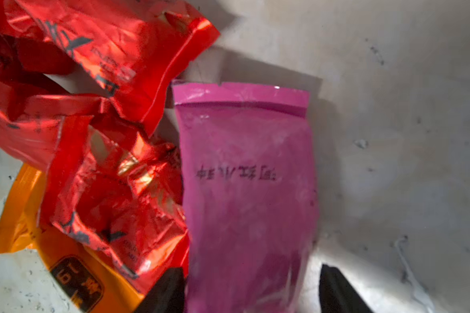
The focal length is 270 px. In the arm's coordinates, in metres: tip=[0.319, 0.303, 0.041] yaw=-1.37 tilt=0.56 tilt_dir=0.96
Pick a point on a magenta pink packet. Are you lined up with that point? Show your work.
Magenta pink packet: at (250, 209)
Going straight down, the gripper lands at: (241, 283)
Error right in the picture ≈ 0.007 m
Error up in the picture ≈ 0.028 m
Picture right, in the arm's axes = (cos(yaw), sin(yaw)) = (cos(-1.37), sin(-1.37)) = (0.199, -0.980)
Picture up, in the arm's axes = (-sin(yaw), cos(yaw)) = (0.980, 0.199)
Move = error right · picture right + error up · picture up = 0.007 · (0.199, -0.980) + 0.028 · (0.980, 0.199) = (0.029, -0.001) m
Goal = tip + move = (0.319, 0.303) + (0.029, -0.001) = (0.348, 0.302) m
Distance to move = √(0.029² + (-0.001)²) = 0.029 m
Lined up (within 0.02 m)? 0.029 ≥ 0.02, so no
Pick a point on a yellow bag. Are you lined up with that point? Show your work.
Yellow bag: at (101, 294)
Going straight down, the gripper lands at: (241, 283)
Error right in the picture ≈ -0.082 m
Error up in the picture ≈ -0.031 m
Picture right, in the arm's axes = (cos(yaw), sin(yaw)) = (cos(-1.37), sin(-1.37)) = (0.199, -0.980)
Picture up, in the arm's axes = (-sin(yaw), cos(yaw)) = (0.980, 0.199)
Move = error right · picture right + error up · picture up = -0.082 · (0.199, -0.980) + (-0.031) · (0.980, 0.199) = (-0.047, 0.074) m
Goal = tip + move = (0.319, 0.303) + (-0.047, 0.074) = (0.272, 0.377) m
Distance to move = √((-0.047)² + 0.074²) = 0.088 m
Lined up (within 0.02 m)? 0.088 ≥ 0.02, so no
